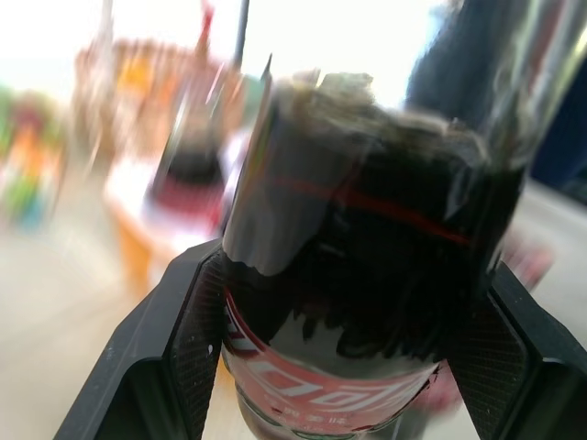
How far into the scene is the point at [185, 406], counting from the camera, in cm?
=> 6.3 cm
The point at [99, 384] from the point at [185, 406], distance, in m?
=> 0.015 m
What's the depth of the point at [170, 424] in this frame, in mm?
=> 62 mm
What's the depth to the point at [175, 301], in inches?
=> 2.6 in
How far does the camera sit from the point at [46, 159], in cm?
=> 37.0 cm
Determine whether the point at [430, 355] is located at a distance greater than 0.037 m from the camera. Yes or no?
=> Yes
